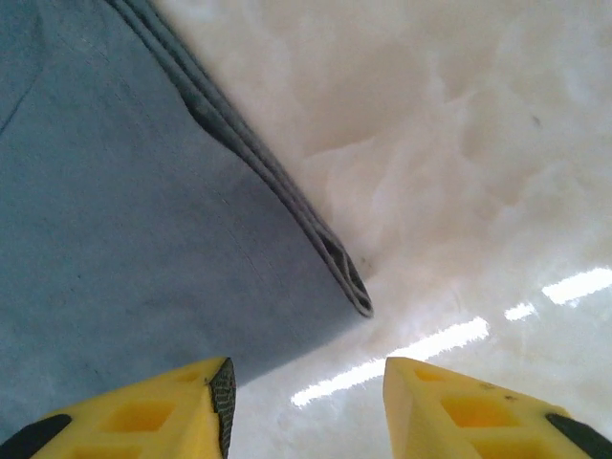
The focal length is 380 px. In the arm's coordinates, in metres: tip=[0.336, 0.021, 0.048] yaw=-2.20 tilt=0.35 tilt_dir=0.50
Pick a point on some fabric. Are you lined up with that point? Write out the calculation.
Fabric: pixel (163, 248)
Where the gripper would land: (344, 302)
Error right in the image: about -0.072 m
Error up in the image: about 0.012 m
Image right, in the arm's axes = (cos(yaw), sin(yaw)) = (cos(-2.20), sin(-2.20)) = (-0.589, -0.808)
Image up, in the arm's axes = (-sin(yaw), cos(yaw)) = (0.808, -0.589)
Move = error right * image right + error up * image up = -0.072 * (-0.589, -0.808) + 0.012 * (0.808, -0.589) = (0.052, 0.051) m
Goal = tip + move = (0.336, 0.021) + (0.052, 0.051) = (0.388, 0.072) m
Distance to move = sqrt(0.052^2 + 0.051^2) = 0.073 m
Lined up (within 0.02 m)? 0.073 >= 0.02, so no
